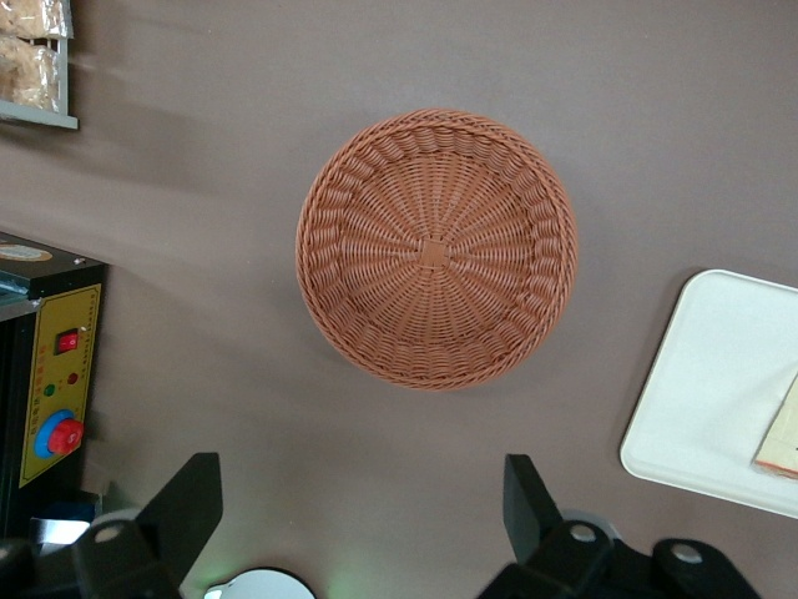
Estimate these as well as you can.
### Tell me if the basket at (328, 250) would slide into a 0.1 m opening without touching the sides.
no

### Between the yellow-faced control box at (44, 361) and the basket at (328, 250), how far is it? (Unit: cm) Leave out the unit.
33.3

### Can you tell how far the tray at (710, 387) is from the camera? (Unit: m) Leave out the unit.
0.565

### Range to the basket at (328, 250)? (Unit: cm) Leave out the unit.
54.2

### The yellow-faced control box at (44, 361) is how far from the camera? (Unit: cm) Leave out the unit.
52.5

